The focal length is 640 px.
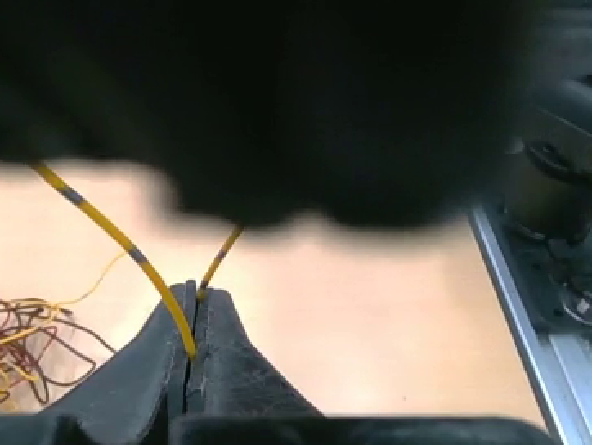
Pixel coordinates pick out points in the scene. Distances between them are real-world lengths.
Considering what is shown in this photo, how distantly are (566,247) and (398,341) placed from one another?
0.501 feet

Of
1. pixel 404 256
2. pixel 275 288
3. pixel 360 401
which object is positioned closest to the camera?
pixel 360 401

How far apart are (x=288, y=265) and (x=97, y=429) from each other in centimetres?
38.3

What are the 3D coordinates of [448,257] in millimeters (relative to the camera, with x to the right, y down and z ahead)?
(108, 25, 474)

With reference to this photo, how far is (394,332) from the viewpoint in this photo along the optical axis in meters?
0.421

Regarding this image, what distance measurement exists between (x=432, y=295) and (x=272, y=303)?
11.0cm

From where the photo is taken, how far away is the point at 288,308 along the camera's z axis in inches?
16.72

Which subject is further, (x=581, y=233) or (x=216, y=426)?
(x=581, y=233)

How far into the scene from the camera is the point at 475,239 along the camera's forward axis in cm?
49.1

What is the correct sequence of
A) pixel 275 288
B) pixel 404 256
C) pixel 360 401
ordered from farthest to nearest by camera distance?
pixel 404 256 → pixel 275 288 → pixel 360 401

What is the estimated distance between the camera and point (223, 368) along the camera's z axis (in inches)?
3.70

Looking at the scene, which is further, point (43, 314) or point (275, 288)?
point (275, 288)

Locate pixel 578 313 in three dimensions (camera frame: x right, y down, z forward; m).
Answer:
(0.183, 0.060, 0.439)

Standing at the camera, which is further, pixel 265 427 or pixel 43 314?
pixel 43 314

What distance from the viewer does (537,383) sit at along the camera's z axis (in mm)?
406

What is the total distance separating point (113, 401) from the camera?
0.261ft

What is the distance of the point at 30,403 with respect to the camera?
352mm

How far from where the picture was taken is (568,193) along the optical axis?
45.2 cm

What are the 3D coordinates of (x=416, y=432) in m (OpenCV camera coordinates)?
(0.006, 0.011, 0.035)

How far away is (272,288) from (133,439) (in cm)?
37.4

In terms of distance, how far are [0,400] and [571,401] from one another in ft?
1.101

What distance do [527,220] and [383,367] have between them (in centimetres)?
16.2

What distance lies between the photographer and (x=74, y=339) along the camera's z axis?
0.387 metres
